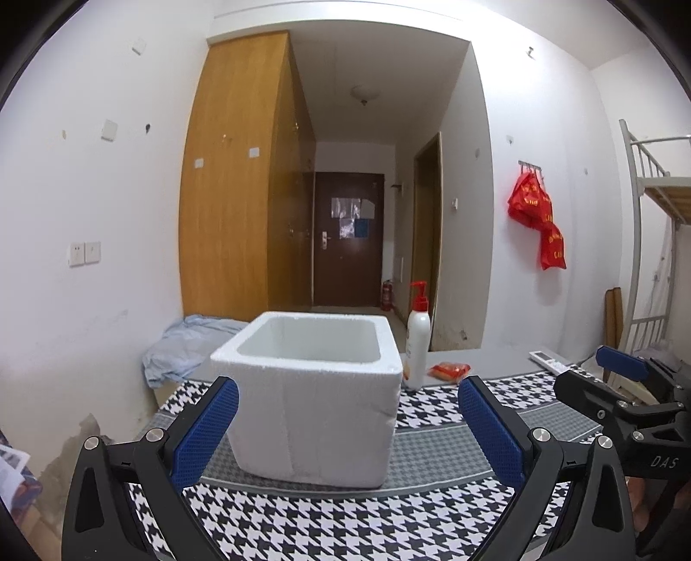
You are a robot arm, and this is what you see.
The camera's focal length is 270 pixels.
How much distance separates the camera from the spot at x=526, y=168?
I'd say 122.3 centimeters.
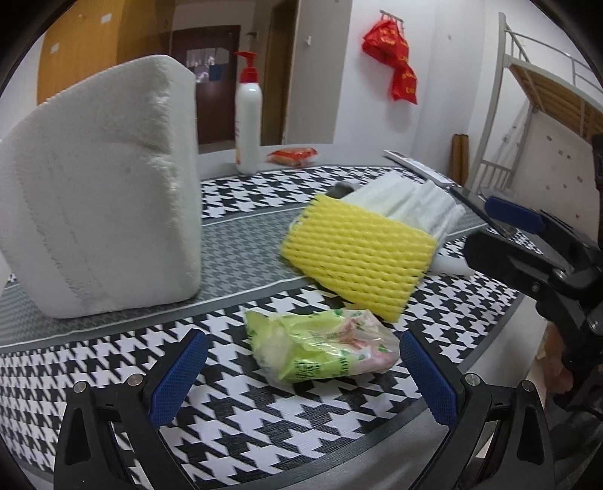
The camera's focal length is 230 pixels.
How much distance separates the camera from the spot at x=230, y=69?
I'd say 247.6 centimeters.
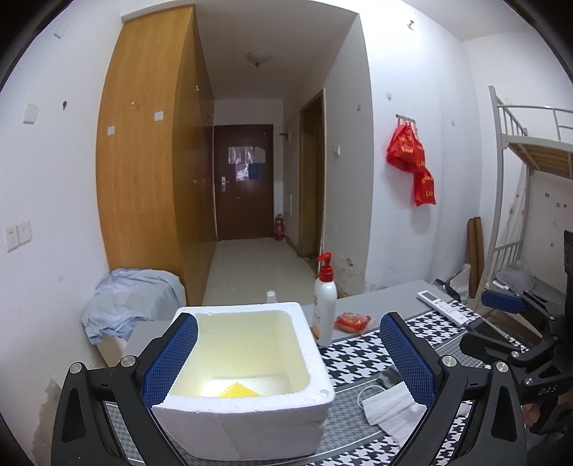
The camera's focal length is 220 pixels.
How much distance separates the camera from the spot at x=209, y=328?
I'd say 28.9 centimeters.
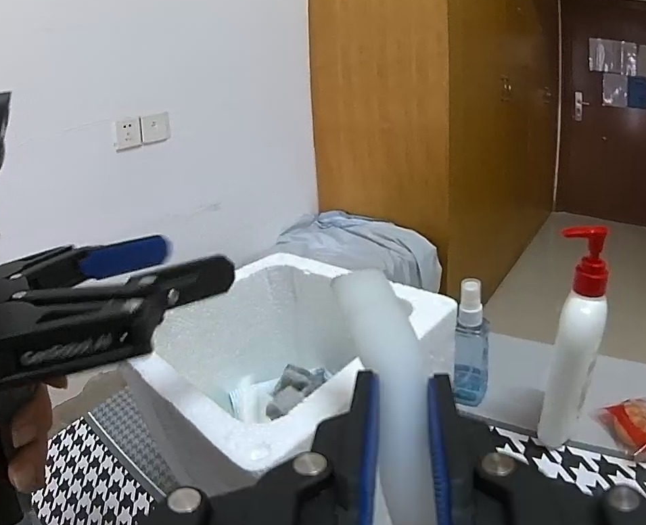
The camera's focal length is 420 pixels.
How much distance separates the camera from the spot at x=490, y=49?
I'd say 149.3 centimeters.
